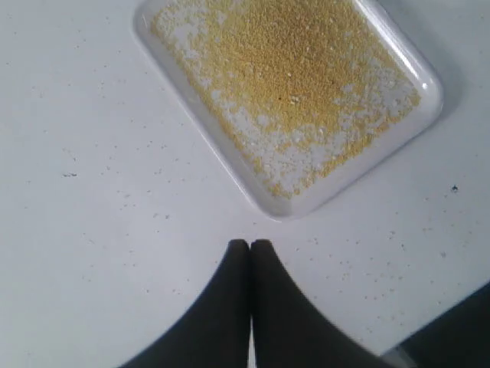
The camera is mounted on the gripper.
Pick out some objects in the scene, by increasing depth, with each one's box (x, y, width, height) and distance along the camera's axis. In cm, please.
1. white tray: [134, 0, 309, 220], 33.4 cm
2. yellow grain: [151, 0, 269, 189], 34.8 cm

